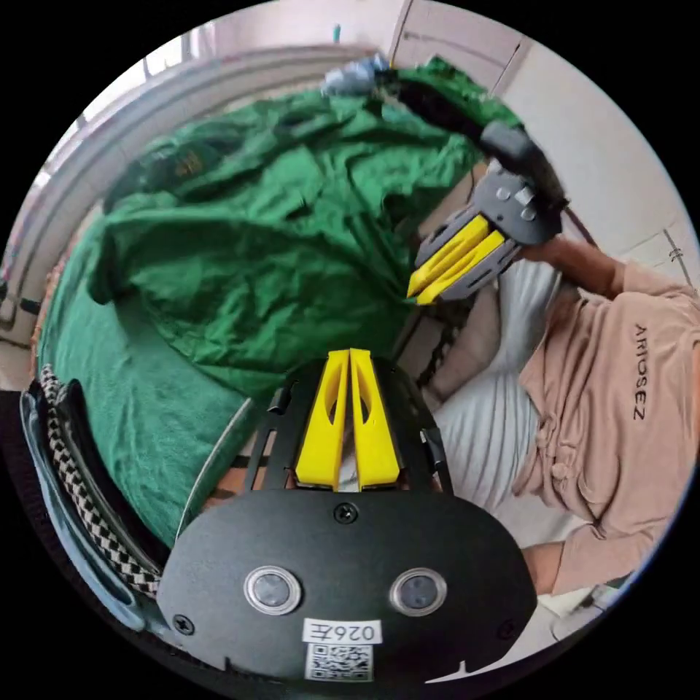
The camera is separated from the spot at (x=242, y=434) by 23.7cm.
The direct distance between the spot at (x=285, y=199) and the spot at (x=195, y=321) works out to 23.3cm.
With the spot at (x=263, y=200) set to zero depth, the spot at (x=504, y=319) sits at 20.0cm.
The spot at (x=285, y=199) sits 26.2cm from the camera.
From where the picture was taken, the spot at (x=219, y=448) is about 22.2cm away.
